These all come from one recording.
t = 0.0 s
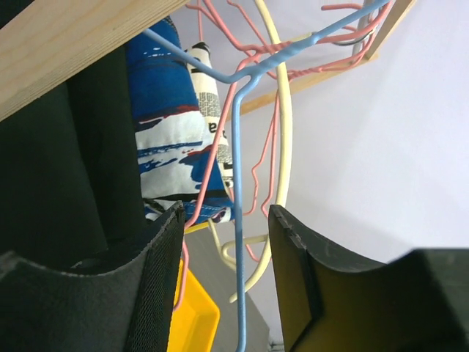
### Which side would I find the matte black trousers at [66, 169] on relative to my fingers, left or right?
Should be left.

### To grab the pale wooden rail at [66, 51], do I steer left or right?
Left.

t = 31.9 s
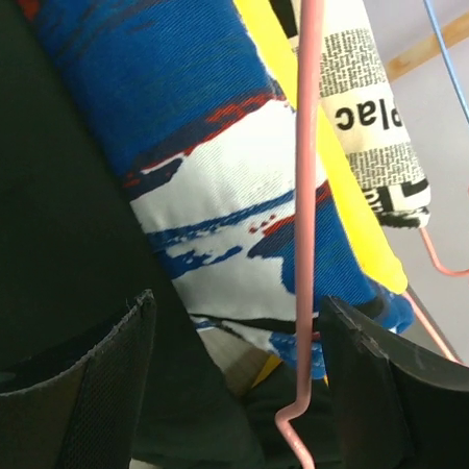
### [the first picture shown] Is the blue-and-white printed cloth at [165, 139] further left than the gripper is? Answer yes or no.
Yes

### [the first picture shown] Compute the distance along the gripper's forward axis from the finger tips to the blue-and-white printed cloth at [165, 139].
Approx. 12.2 cm.

